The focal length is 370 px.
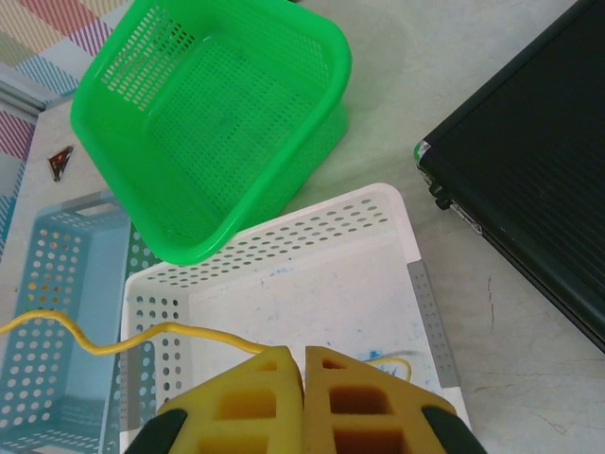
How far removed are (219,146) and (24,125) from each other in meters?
0.600

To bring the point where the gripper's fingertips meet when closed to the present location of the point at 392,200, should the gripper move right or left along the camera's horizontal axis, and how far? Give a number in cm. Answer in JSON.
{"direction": "right", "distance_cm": 6.6}

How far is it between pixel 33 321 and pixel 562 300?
0.579m

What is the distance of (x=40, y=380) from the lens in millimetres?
480

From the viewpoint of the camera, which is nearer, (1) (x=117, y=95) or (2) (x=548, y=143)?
(2) (x=548, y=143)

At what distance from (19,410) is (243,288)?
0.329 metres

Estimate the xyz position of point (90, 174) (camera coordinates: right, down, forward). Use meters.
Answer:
(-0.348, -0.090, 0.618)

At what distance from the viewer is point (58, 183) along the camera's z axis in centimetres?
66.0

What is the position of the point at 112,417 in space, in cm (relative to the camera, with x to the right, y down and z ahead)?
(-17.5, 17.9, 34.8)

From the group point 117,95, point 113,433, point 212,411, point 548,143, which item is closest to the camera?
point 212,411

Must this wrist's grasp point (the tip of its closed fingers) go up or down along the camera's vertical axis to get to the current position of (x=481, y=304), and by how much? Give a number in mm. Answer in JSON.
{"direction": "down", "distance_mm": 26}

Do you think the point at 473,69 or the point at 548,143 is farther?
the point at 473,69

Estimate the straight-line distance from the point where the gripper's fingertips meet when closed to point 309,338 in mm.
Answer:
273

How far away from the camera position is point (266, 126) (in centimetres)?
45.1

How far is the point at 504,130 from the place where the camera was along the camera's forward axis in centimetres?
26.0

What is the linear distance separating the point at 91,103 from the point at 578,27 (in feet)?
1.782

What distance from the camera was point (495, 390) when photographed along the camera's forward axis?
27.8cm

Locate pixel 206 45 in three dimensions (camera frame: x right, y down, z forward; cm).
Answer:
(-13.5, -27.0, 54.6)

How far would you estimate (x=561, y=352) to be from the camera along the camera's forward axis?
0.869 ft

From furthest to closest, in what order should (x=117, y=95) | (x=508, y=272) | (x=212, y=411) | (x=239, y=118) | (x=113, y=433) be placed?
(x=117, y=95) → (x=239, y=118) → (x=113, y=433) → (x=508, y=272) → (x=212, y=411)

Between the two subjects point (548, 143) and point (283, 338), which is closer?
point (548, 143)

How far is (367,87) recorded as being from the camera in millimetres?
402

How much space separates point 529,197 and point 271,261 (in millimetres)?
239

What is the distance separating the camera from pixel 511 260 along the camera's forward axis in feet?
0.862

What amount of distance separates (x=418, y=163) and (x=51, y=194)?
0.653 meters

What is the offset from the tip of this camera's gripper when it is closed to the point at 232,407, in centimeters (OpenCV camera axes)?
(-1.4, 0.0, -2.1)

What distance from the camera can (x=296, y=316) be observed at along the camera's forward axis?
36.9 centimetres
